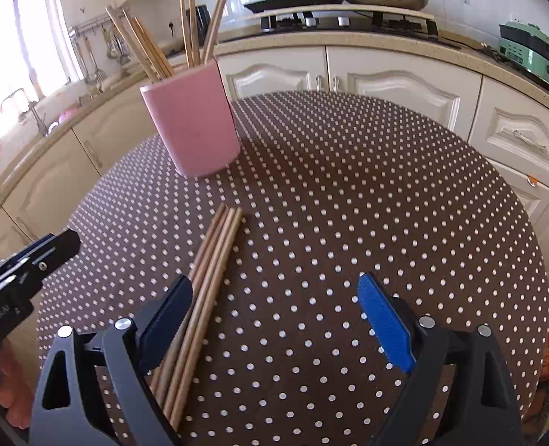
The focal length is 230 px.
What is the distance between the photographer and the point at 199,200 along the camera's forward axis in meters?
0.21

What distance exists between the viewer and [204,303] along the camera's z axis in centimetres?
14.1

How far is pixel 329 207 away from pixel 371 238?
43mm

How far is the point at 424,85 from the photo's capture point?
0.40m

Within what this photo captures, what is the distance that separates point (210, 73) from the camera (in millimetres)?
174

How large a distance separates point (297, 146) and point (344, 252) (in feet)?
0.45

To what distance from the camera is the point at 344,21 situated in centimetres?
43.3

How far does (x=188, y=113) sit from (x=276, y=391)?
0.22 meters

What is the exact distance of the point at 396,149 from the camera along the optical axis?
21.2 centimetres

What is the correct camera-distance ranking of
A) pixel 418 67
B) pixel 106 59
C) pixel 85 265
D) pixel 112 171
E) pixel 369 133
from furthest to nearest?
1. pixel 106 59
2. pixel 418 67
3. pixel 112 171
4. pixel 369 133
5. pixel 85 265

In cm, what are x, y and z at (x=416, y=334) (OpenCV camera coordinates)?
(5.2, 4.2, 6.6)

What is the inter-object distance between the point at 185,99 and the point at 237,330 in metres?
0.19

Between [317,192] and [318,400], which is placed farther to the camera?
[317,192]

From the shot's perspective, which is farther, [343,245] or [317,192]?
[317,192]

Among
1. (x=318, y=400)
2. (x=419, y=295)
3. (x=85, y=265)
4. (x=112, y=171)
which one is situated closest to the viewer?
(x=318, y=400)

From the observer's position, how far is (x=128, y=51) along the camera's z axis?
98.3 centimetres

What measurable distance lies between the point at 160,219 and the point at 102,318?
11.2cm

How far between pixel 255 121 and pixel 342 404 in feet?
1.06

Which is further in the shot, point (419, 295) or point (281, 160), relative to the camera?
point (281, 160)

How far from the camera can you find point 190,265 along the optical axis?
0.550 feet

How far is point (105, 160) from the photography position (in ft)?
2.51

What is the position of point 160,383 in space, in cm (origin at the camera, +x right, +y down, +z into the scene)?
(-7.2, 10.2, 10.7)

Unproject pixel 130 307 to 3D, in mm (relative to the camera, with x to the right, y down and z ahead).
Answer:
(-114, 69, 149)
